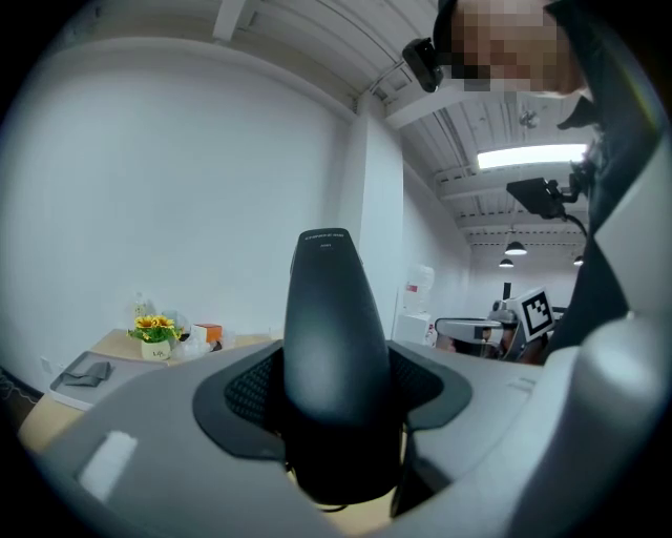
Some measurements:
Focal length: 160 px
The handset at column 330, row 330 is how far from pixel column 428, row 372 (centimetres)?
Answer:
Around 5.9 centimeters.
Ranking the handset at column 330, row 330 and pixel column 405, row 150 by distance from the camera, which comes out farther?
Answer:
Pixel column 405, row 150.
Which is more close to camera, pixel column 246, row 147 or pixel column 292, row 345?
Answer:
Pixel column 292, row 345.
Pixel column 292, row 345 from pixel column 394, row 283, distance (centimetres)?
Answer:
Around 135.3 centimeters.
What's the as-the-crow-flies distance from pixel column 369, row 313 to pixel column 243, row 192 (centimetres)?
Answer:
Around 93.3 centimeters.
